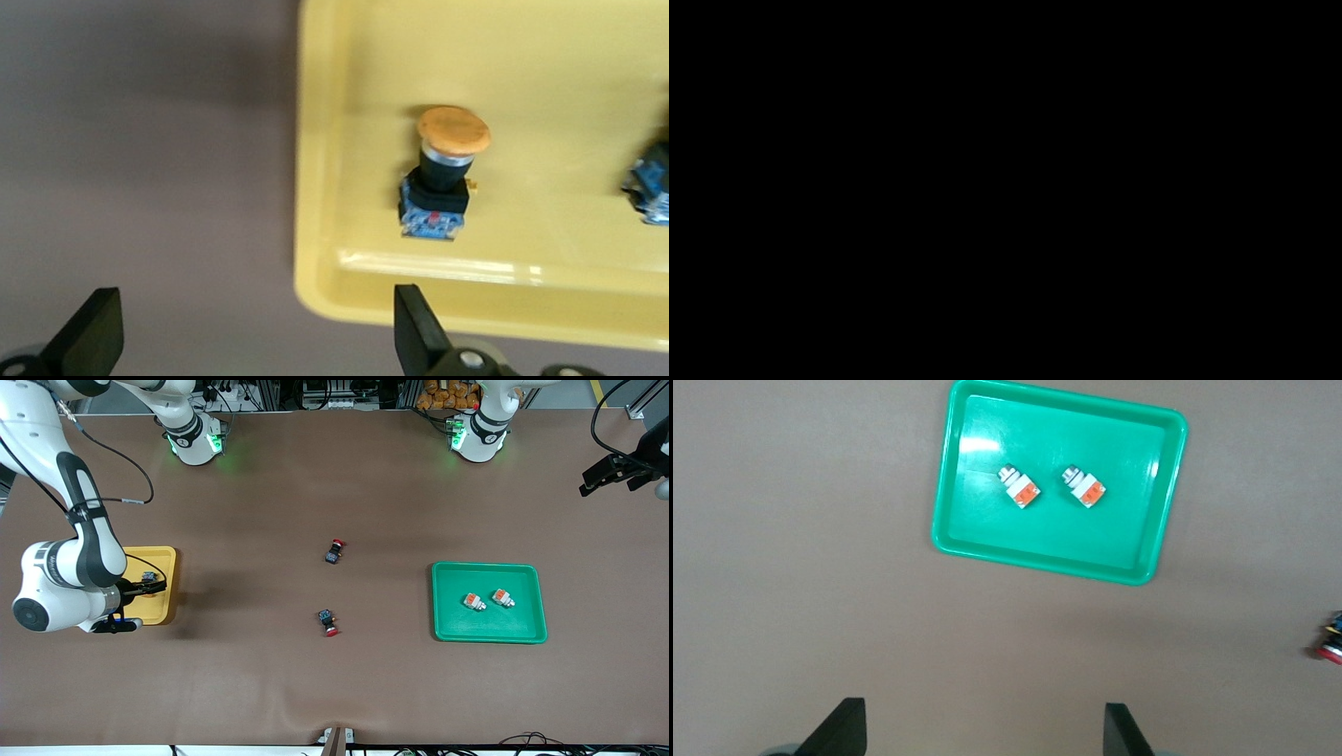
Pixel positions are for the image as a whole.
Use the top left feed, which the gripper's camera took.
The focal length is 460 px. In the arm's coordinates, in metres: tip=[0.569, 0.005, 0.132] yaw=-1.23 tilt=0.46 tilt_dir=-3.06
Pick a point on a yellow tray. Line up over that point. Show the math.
Yellow tray: pixel (573, 52)
Spot straight below the gripper: (295, 107)
Gap right in the picture ≈ 0.146 m
Gap up in the picture ≈ 0.041 m
Picture right, in the arm's axes = (cos(yaw), sin(yaw)) = (cos(-1.23), sin(-1.23)) = (0.334, -0.942)
Picture up, in the arm's axes = (-sin(yaw), cos(yaw)) = (0.942, 0.334)
Move = gap right · picture right + gap up · picture up = 0.146 · (0.334, -0.942) + 0.041 · (0.942, 0.334) = (0.087, -0.124) m
Target = tip + move = (0.569, 0.005) + (0.087, -0.124) = (0.656, -0.119) m
Length of the move = √(0.087² + (-0.124)²) = 0.151 m
Lined up to begin with (within 0.02 m)? 0.151 ≥ 0.02, so no
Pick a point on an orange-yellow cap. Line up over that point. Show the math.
Orange-yellow cap: pixel (454, 128)
Spot straight below the gripper: (295, 107)
Gap right in the picture ≈ 0.088 m
Gap up in the picture ≈ 0.003 m
Picture right, in the arm's axes = (cos(yaw), sin(yaw)) = (cos(-1.23), sin(-1.23)) = (0.334, -0.942)
Picture up, in the arm's axes = (-sin(yaw), cos(yaw)) = (0.942, 0.334)
Move = gap right · picture right + gap up · picture up = 0.088 · (0.334, -0.942) + 0.003 · (0.942, 0.334) = (0.032, -0.082) m
Target = tip + move = (0.569, 0.005) + (0.032, -0.082) = (0.601, -0.077) m
Length of the move = √(0.032² + (-0.082)²) = 0.088 m
Lined up to begin with (within 0.02 m)? 0.088 ≥ 0.02, so no
